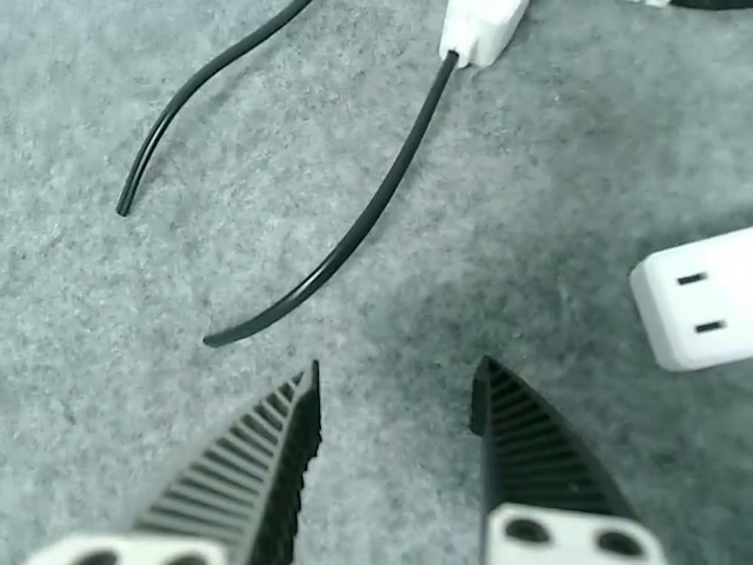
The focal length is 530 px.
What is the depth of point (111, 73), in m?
0.206
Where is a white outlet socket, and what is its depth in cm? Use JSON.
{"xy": [702, 311], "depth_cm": 12.7}
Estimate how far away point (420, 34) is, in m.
0.180
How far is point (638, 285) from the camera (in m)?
0.144
